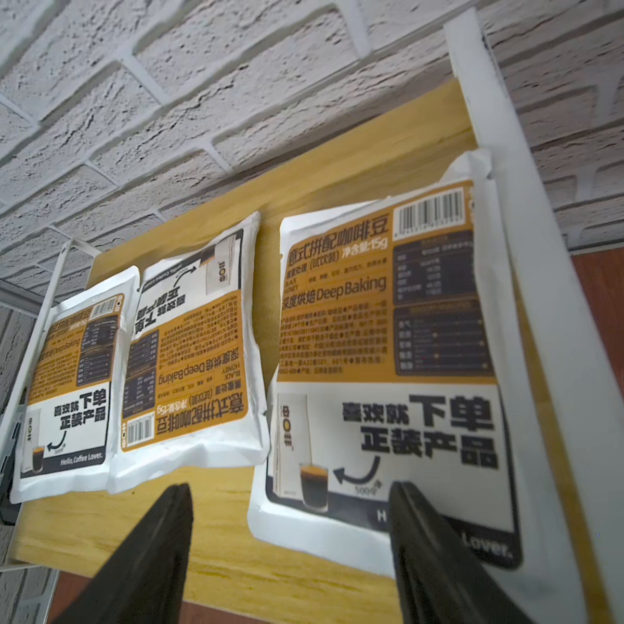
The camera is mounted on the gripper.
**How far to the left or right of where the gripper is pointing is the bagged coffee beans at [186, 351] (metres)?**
left: 0.054

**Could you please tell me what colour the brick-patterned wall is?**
White or light grey

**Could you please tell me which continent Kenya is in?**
Africa

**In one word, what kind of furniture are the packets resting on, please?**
Shelf

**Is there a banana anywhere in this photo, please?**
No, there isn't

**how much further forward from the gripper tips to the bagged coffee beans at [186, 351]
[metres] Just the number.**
0.084

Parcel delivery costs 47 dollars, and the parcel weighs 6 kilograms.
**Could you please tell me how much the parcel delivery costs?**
47 dollars

